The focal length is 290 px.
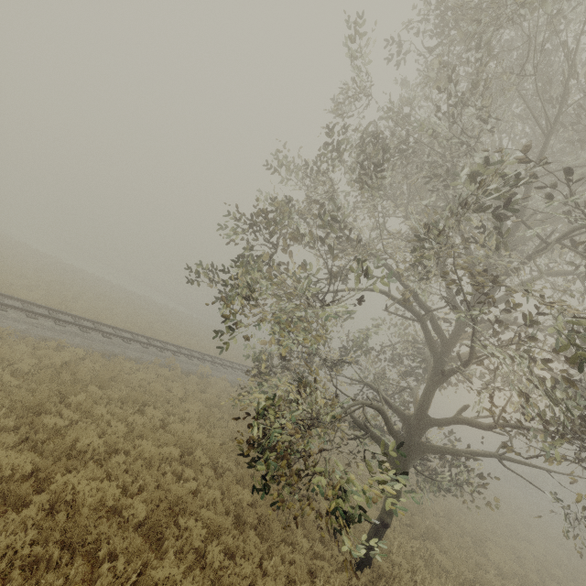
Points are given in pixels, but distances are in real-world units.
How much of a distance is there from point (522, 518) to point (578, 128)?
28.4 meters

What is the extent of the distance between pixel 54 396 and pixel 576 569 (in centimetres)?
2621

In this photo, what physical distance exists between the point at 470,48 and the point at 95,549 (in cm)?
1200

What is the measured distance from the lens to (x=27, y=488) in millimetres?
5918

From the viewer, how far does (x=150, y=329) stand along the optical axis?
77.8 ft

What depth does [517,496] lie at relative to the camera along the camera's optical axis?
31625 mm

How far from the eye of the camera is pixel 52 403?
8227mm

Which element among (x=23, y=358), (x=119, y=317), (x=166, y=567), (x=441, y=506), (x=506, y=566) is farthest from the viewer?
(x=119, y=317)

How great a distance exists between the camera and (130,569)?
16.0 ft

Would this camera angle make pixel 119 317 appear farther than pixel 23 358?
Yes

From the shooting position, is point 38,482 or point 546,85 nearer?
point 38,482

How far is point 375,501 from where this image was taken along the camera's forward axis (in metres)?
4.50

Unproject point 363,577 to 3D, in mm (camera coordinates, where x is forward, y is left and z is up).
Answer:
(7656, -1830, -7429)

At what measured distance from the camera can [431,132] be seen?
612 cm

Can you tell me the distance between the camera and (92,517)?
570cm

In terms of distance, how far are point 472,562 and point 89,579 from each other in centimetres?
1257

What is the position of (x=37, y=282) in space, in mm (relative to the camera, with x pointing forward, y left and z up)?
(19984, 17393, 718)

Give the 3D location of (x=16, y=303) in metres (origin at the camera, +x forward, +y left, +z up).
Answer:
(13.69, 12.90, -0.49)

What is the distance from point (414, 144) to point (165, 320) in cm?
2988

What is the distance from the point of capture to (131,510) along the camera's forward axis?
629 cm

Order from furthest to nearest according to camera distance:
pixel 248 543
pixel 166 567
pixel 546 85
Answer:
pixel 546 85 → pixel 248 543 → pixel 166 567
